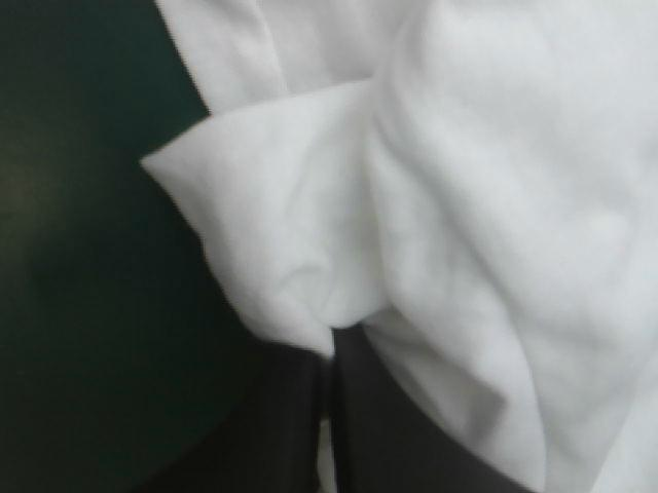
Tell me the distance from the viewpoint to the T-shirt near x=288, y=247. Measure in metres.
~0.103 metres

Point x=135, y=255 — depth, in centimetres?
~12.1 centimetres

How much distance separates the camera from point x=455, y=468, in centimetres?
~6.3 centimetres

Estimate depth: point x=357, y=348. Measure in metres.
~0.099 metres

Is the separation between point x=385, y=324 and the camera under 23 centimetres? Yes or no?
yes

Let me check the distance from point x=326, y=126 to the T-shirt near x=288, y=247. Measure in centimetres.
~2.6 centimetres

